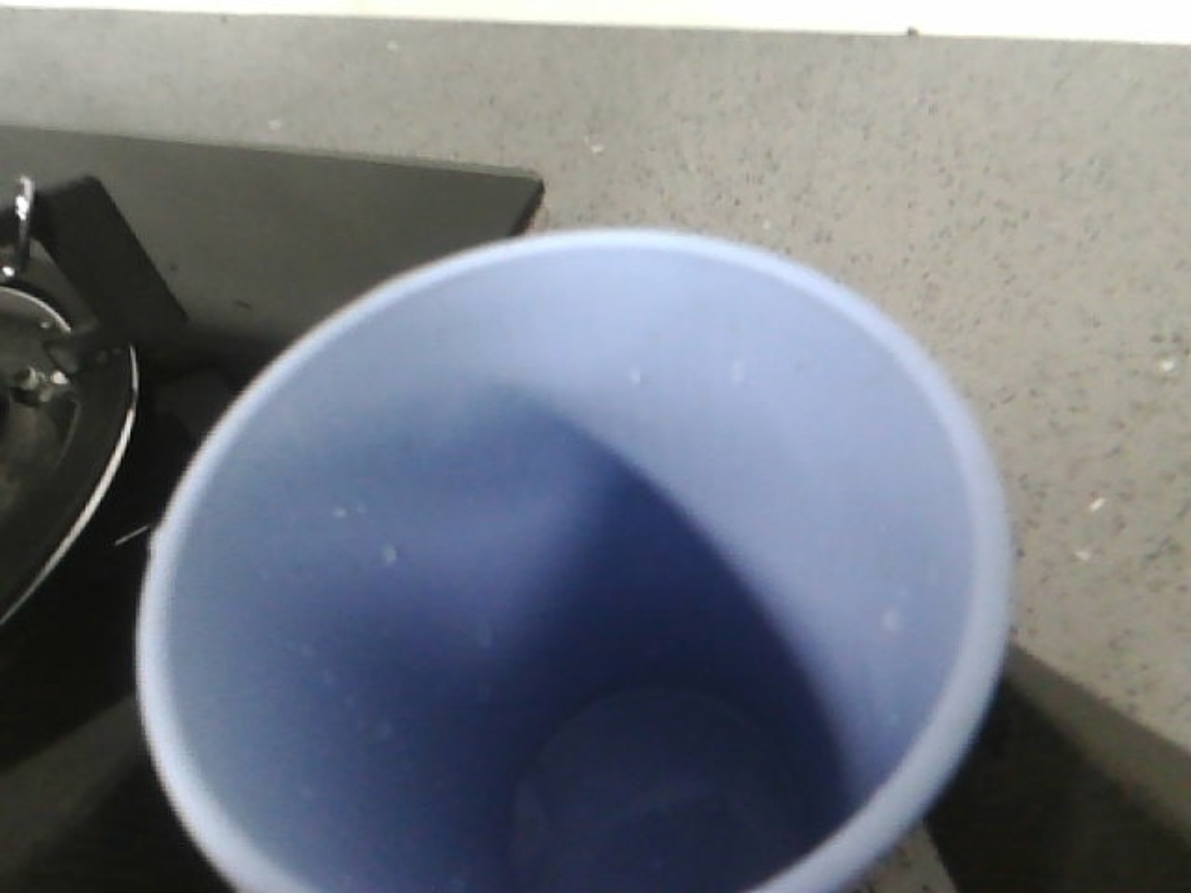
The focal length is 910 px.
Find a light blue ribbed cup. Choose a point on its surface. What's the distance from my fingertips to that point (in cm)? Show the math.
Where the fingertips would meet: at (608, 674), depth ≈ 11.7 cm
Light blue ribbed cup: at (585, 572), depth ≈ 14.7 cm
Ahead = object depth − fingertip depth = 14.7 − 11.7 = 3.0 cm
Right of the fingertips ≈ -0.4 cm
Down from the fingertips ≈ -0.8 cm
Distance = √(ahead² + right² + down²) = √(3.0² + (-0.4)² + (-0.8)²) = 3.1 cm
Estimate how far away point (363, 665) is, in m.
0.12
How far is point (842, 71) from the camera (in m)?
0.32
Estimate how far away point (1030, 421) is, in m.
0.22
